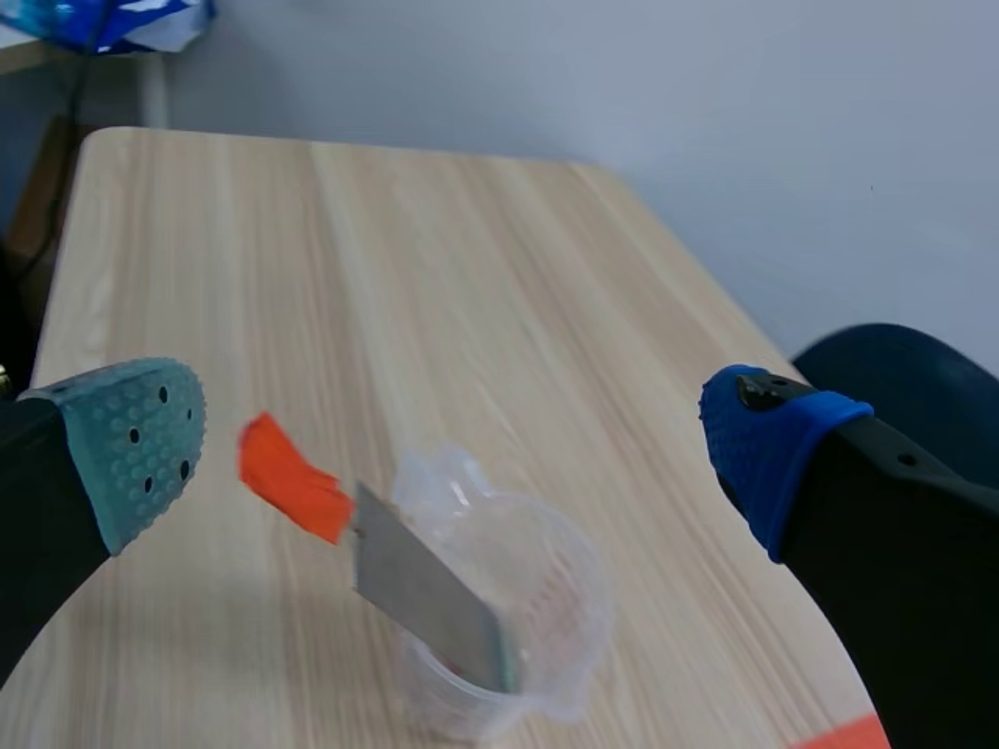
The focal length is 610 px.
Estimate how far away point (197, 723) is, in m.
0.26
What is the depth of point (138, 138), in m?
0.58
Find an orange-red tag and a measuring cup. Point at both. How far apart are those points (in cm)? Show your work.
Orange-red tag: at (275, 468), depth ≈ 17.4 cm
Measuring cup: at (515, 550), depth ≈ 29.4 cm
Difference across the image ≈ 9.1 cm
Depth difference = 29.4 - 17.4 = 12.0 cm
Distance = √(difference across the image² + depth difference²) = √(9.1² + 12.0²) = 15.1 cm
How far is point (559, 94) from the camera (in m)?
0.76
